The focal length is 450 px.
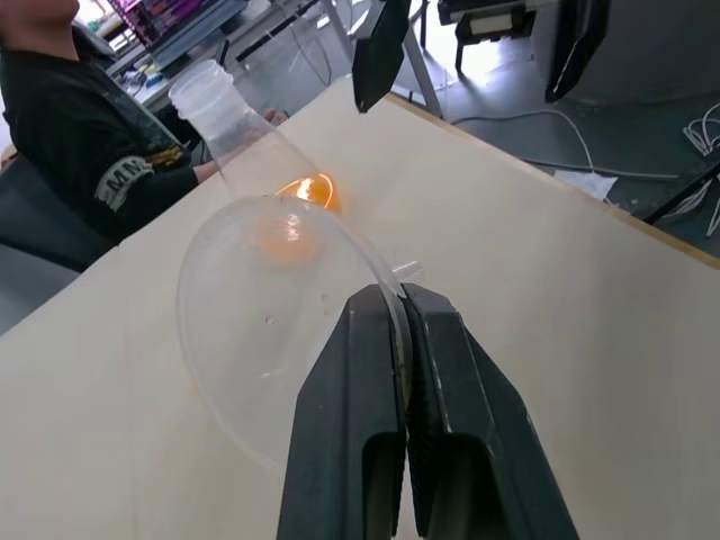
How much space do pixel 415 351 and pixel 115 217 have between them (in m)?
0.950

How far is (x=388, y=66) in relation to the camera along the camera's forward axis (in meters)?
0.200

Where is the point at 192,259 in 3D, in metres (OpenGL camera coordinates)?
(-0.056, 0.004, -0.147)

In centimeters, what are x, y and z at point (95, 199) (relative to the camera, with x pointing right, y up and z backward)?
(-51.4, 13.8, -85.3)

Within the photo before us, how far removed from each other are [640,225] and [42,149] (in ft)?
3.170

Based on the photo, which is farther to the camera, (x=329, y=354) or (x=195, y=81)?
(x=195, y=81)

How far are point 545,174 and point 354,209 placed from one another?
0.537 ft

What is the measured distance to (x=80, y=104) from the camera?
2.740ft

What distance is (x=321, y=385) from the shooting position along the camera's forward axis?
0.068 m

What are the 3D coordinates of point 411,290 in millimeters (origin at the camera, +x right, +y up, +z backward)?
(10, -4, -92)

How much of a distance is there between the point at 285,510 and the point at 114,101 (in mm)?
1061

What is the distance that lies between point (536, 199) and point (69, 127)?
862mm

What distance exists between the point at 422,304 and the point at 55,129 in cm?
97.1

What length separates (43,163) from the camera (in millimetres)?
833

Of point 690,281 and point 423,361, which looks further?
point 690,281

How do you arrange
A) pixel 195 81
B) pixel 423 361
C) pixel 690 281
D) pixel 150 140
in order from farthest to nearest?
1. pixel 150 140
2. pixel 195 81
3. pixel 690 281
4. pixel 423 361

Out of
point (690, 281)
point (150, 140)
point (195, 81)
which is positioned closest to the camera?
point (690, 281)

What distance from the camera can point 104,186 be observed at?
830mm

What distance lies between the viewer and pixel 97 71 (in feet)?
3.026

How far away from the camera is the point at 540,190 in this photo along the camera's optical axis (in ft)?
1.060

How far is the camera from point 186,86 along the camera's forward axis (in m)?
0.337

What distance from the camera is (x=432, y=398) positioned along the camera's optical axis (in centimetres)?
6.4
